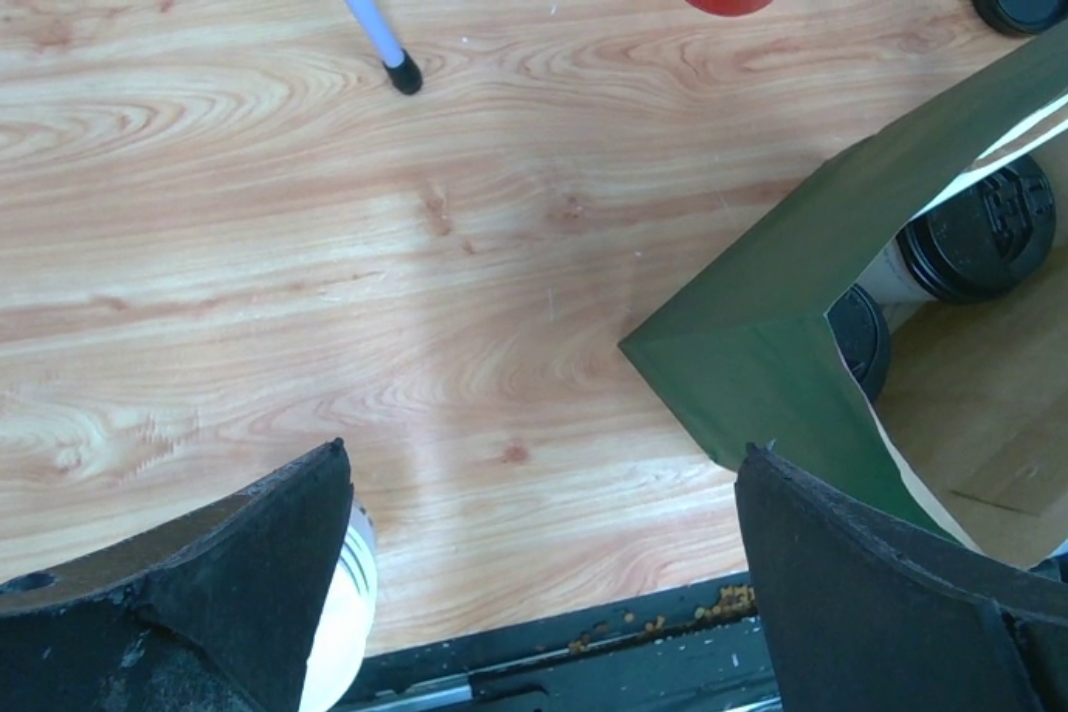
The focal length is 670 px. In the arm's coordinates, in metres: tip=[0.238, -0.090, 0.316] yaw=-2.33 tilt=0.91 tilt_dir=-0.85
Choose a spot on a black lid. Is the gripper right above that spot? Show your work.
Black lid: pixel (974, 247)
Where the gripper would land: (487, 411)
Gap right in the image ~ 0.243 m
Gap up in the image ~ 0.091 m
Image right, in the arm's axes = (cos(yaw), sin(yaw)) = (cos(-2.33), sin(-2.33)) = (-0.688, -0.725)
Image up, in the arm's axes = (-sin(yaw), cos(yaw)) = (0.725, -0.688)
Move = gap right * image right + gap up * image up = 0.243 * (-0.688, -0.725) + 0.091 * (0.725, -0.688) = (-0.101, -0.239) m
New position = tip + move = (0.238, -0.090) + (-0.101, -0.239) = (0.137, -0.329) m
Length of the move = sqrt((-0.101)**2 + (-0.239)**2) = 0.259 m
Lined up (within 0.02 m)? 0.259 >= 0.02, so no
